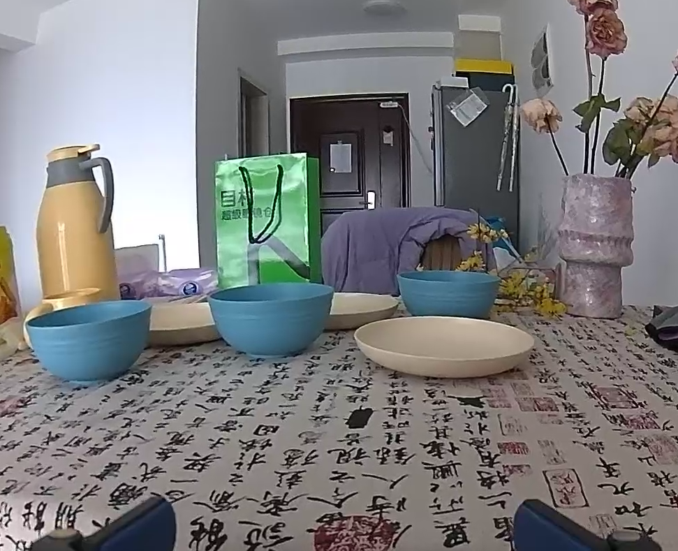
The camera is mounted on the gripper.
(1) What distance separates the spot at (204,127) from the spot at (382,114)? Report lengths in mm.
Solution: Roughly 2373 millimeters.
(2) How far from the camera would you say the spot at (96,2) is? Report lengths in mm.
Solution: Roughly 3098 millimeters.
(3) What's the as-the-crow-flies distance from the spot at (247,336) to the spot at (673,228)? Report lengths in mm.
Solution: Roughly 1124 millimeters.
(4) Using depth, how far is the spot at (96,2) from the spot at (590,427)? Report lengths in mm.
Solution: Roughly 3984 millimeters.
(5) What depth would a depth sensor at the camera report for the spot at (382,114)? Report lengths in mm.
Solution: Roughly 5136 millimeters.
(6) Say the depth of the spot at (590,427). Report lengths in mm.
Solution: Roughly 365 millimeters.
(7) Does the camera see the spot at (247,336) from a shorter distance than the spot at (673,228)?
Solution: Yes.
